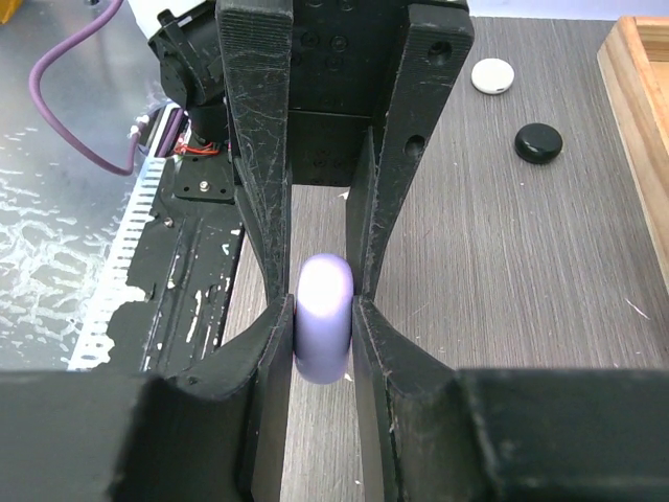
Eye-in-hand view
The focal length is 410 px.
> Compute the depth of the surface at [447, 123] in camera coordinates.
About 47.7 centimetres.
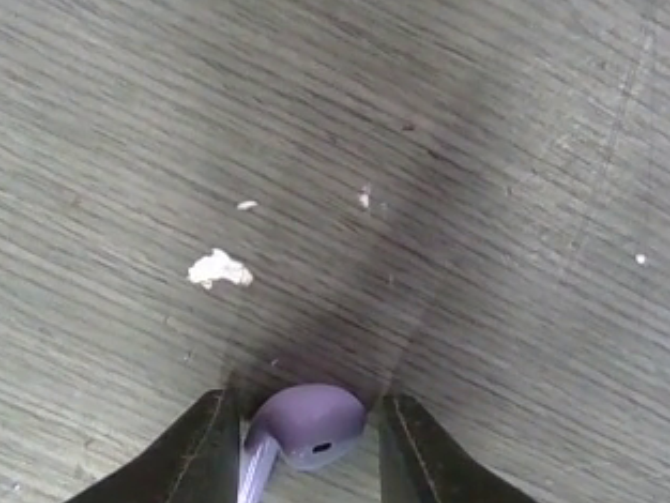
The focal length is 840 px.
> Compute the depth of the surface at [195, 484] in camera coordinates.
About 9.8 centimetres.
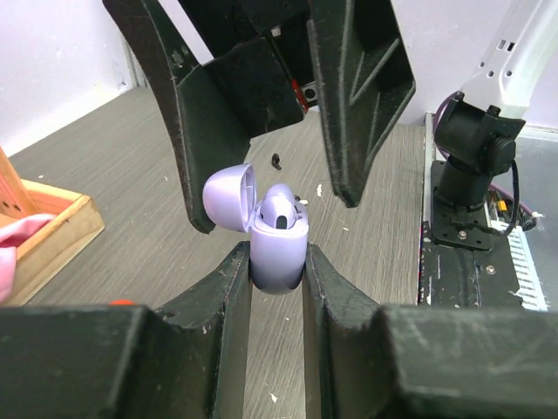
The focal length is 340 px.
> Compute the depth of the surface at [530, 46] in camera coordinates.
About 34.4 centimetres.
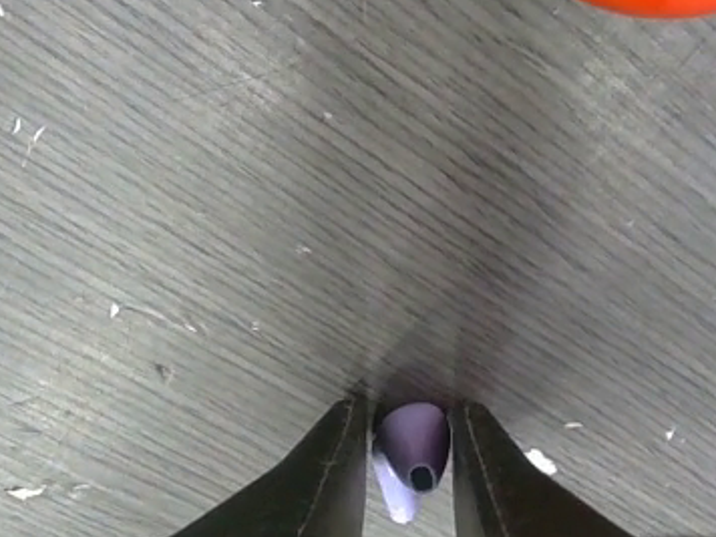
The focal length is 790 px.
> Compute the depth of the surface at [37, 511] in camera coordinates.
About 17.4 centimetres.
